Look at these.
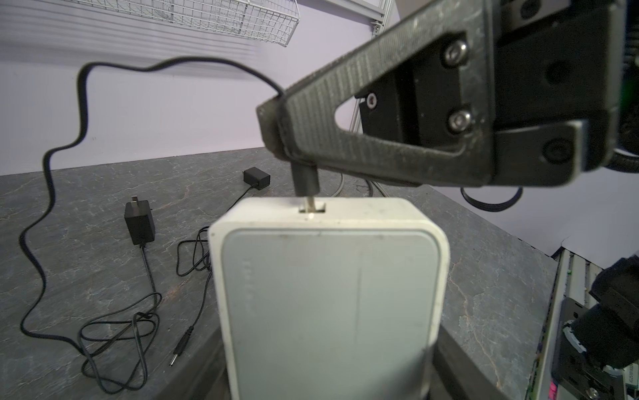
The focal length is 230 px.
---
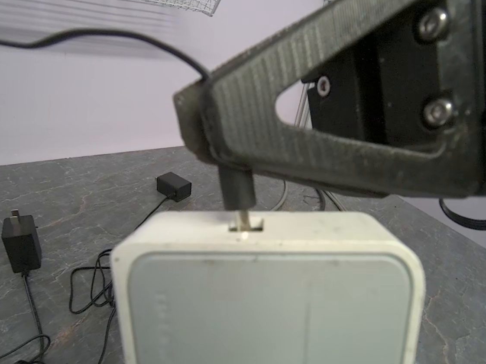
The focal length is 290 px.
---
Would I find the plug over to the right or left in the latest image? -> left
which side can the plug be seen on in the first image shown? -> left
